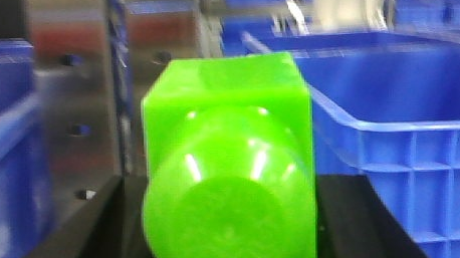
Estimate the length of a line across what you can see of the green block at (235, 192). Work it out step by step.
True span ≈ 3.0 cm
Edge pixels: (145, 194), (315, 191)
Apparent span = √((315 − 145)² + (194 − 191)²) = 170 px
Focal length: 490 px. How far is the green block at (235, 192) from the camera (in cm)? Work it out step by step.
Depth = focal length × true span / apparent span = 490 × 3.0 / 170 = 8.6 cm
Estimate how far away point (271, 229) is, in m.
0.085
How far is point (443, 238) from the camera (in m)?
0.325
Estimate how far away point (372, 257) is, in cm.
8.3
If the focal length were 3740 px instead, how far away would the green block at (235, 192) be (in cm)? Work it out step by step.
Depth = focal length × true span / apparent span = 3740 × 3.0 / 170 = 66.0 cm
